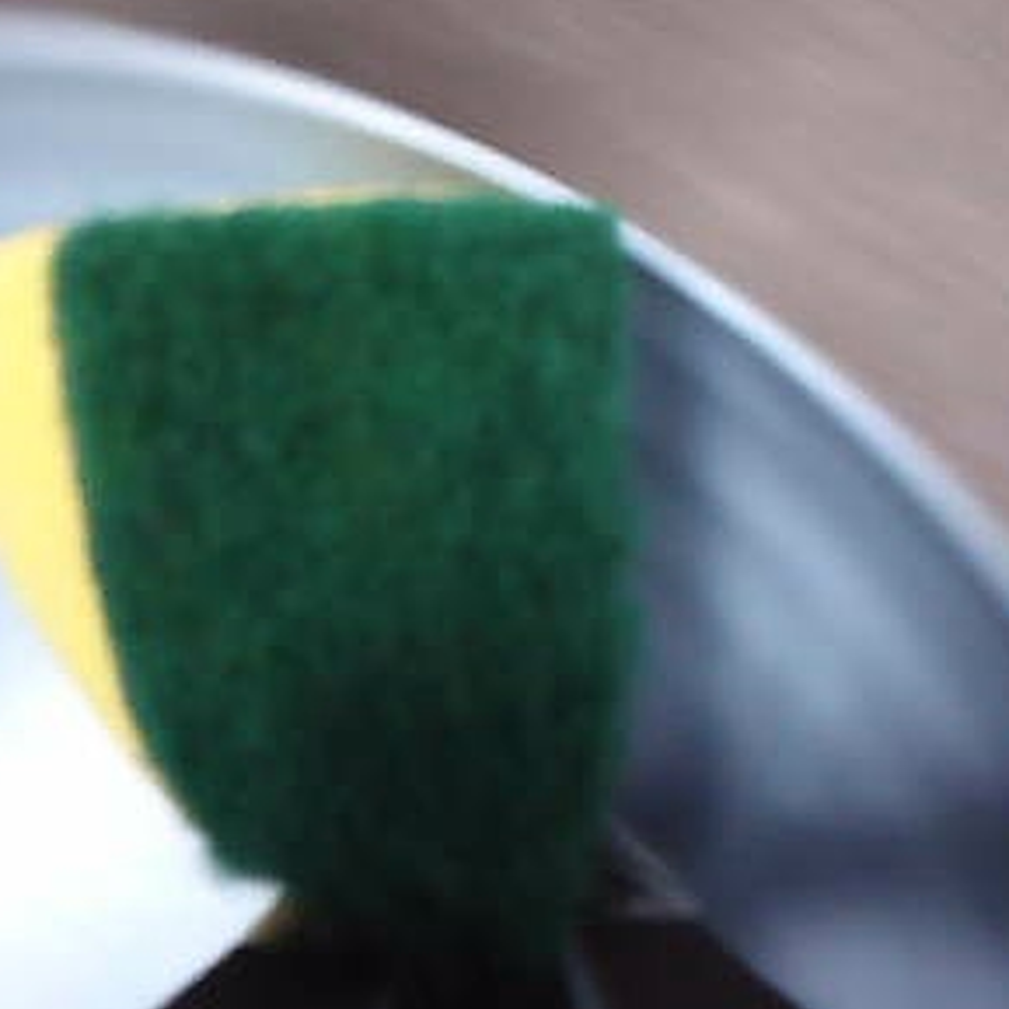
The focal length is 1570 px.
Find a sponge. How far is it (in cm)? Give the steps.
Position in the image: (298, 452)
Edge pixels: (268, 202), (288, 886)
Size in pixels = √((288 − 268)² + (886 − 202)²) = 684 px
True size ≈ 4.3 cm
Distance = focal length × true size / size in pixels = 1570 × 4.3 / 684 = 9.9 cm
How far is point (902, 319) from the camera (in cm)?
31.6
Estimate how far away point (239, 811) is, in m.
0.097
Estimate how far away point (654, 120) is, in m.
0.333
